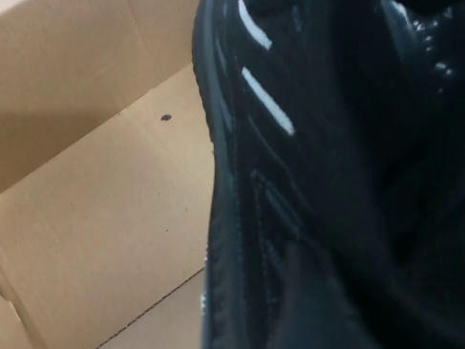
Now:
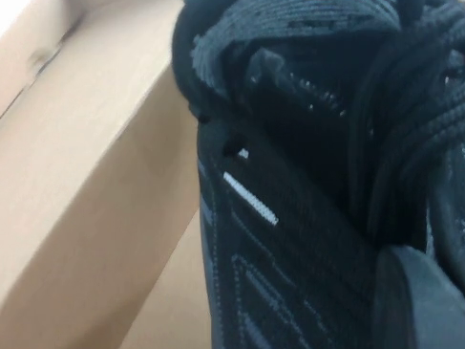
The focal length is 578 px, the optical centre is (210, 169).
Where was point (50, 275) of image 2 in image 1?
[5, 43]
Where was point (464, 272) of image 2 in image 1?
on the gripper
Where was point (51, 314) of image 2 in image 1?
[0, 77]
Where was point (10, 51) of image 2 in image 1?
out of view
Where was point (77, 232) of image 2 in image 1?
[39, 21]
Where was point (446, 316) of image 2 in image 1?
on the gripper
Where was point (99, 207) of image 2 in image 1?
[66, 11]
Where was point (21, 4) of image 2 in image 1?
out of view
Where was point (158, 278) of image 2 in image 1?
[120, 112]
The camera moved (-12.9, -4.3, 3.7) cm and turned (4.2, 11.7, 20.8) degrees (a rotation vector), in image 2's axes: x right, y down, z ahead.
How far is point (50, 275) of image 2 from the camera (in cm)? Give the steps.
Same point in image 1: (5, 43)
Lens distortion: small
Without the rotation = (5, 43) rotated by (-4.2, -11.7, -20.8) degrees = (-164, 186)
Parallax in x = -164 - 50 = -214 px
Pixels from centre = -164 - 210 = -374 px
Depth = (focal length · move right - pixels from centre · move ahead) / parallax = (578 · (-12.9) - (-374) · 3.7) / (-214) = (-7456.2 - (-1383.8)) / (-214) = -6072.4 / (-214) = 28.4 cm
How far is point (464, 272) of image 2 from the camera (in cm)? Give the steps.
Same point in image 1: it moves with the camera, so can't triangulate
Depth by eye ≈ 9.6 cm
